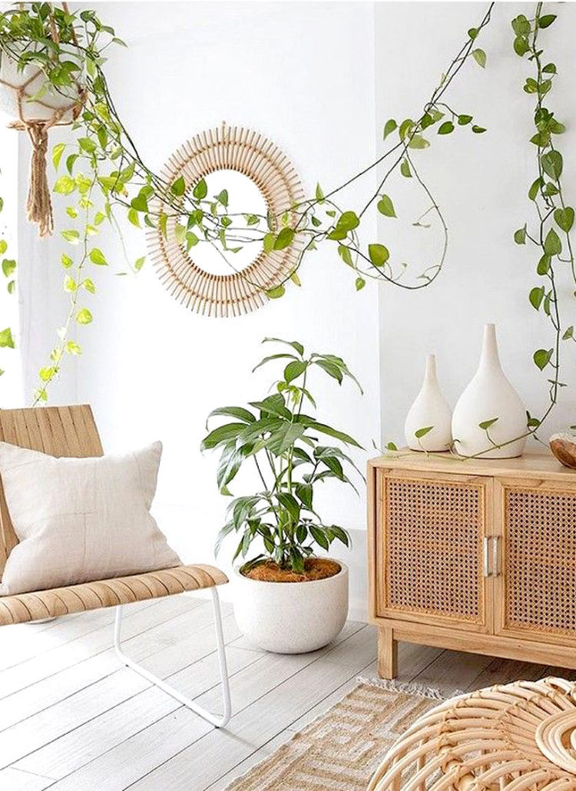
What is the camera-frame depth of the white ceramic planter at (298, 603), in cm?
312.7
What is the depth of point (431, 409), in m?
2.992
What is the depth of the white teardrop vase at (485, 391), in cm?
286.5
